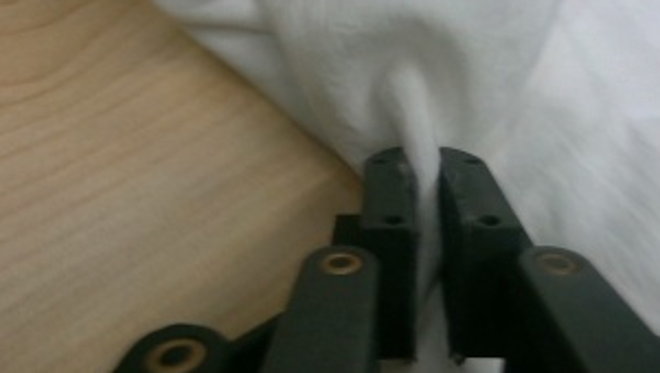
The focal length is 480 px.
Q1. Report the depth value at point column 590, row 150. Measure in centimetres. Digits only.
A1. 12.4

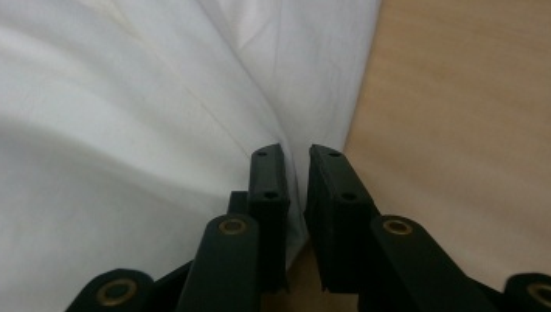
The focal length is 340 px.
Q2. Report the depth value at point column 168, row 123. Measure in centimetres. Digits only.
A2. 12.3

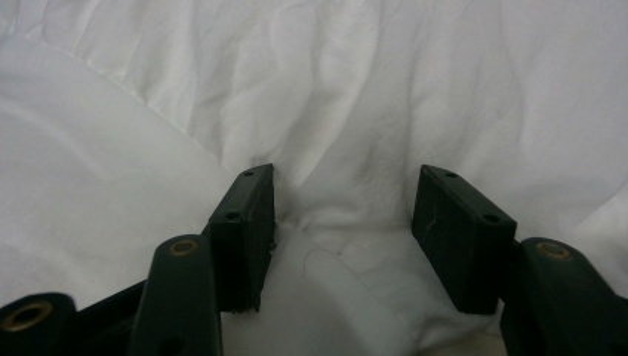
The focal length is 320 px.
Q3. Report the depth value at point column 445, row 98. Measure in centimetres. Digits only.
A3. 12.4

